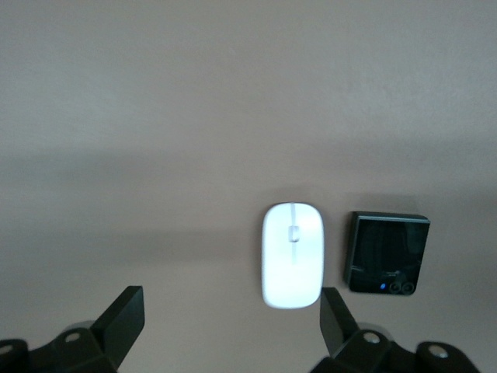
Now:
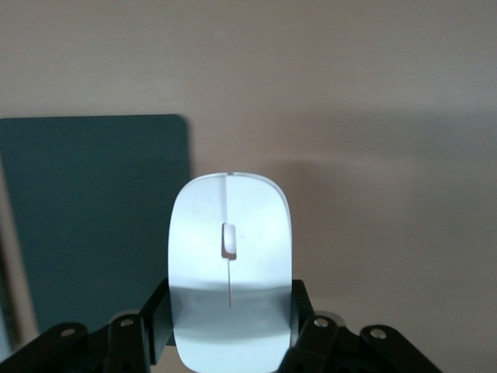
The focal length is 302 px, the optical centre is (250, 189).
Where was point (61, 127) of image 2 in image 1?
out of view
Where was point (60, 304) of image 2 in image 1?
out of view
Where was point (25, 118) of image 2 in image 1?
out of view
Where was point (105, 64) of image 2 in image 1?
out of view
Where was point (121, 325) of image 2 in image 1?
on the gripper
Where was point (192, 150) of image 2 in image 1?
out of view
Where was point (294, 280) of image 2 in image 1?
on the gripper
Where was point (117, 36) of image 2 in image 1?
out of view
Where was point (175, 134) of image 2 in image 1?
out of view
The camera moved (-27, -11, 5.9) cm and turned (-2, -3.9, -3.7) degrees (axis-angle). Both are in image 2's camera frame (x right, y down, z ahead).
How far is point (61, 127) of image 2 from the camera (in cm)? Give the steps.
Same point in image 1: out of view, so can't triangulate
Estimated depth ≈ 23.4 cm
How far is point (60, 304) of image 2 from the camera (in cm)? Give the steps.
Same point in image 1: out of view, so can't triangulate
Estimated depth ≈ 27.3 cm
